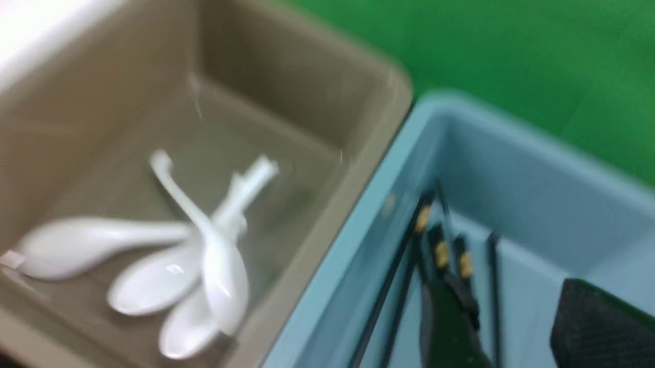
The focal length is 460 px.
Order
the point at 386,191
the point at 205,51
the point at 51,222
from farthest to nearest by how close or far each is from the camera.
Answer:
the point at 205,51, the point at 51,222, the point at 386,191

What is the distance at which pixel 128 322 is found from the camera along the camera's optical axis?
33.2 centimetres

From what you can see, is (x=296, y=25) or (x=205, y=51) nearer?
(x=296, y=25)

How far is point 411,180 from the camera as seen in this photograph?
0.396 metres

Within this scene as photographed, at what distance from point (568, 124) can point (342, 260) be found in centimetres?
21.2

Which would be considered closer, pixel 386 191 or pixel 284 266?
pixel 386 191

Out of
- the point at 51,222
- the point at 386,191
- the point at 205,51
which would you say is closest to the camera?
the point at 386,191

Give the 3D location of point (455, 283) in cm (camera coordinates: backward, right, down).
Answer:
(-38.5, 9.8, 7.6)

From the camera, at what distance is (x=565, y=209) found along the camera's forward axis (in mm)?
372

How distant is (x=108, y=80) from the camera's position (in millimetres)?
357

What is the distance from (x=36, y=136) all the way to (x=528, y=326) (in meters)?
0.400

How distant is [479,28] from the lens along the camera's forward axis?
1.088 feet

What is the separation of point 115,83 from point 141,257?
138 millimetres

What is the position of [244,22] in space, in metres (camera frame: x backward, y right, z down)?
(-0.383, -0.076, -0.140)

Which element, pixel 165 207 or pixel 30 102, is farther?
pixel 165 207

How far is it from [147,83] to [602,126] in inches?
14.28

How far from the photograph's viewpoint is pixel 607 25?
0.957 ft

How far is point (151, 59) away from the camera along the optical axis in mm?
389

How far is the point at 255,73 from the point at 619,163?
30.8cm

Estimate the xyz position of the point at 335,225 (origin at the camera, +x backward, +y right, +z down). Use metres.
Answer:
(-0.277, -0.001, 0.020)

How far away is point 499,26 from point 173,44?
268 mm

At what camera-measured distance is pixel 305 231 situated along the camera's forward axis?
38.5cm

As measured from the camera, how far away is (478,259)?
0.410m
